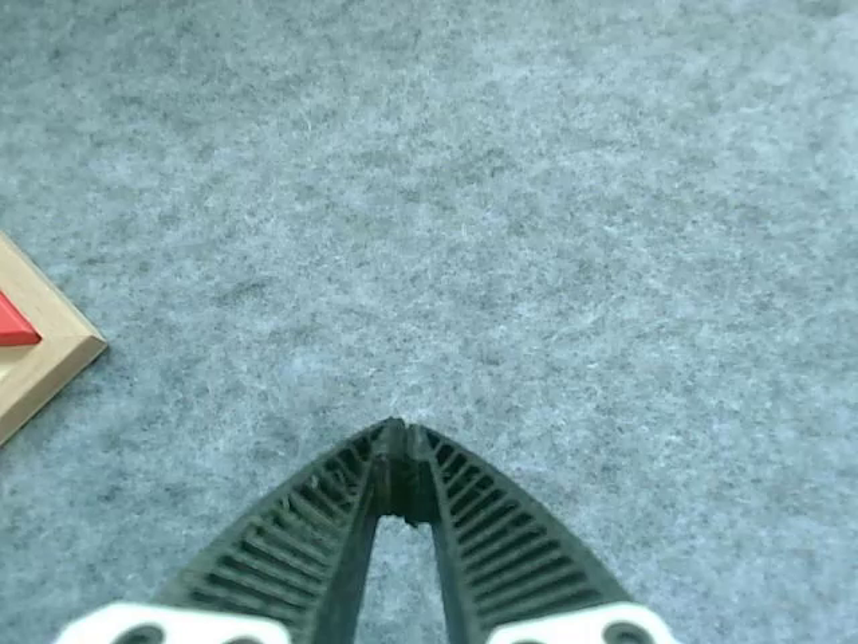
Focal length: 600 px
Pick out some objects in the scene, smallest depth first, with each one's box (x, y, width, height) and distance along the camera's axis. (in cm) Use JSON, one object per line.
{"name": "wooden tray", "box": [0, 232, 106, 213], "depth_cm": 16.1}
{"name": "red triangle block", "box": [0, 292, 42, 54], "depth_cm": 16.4}

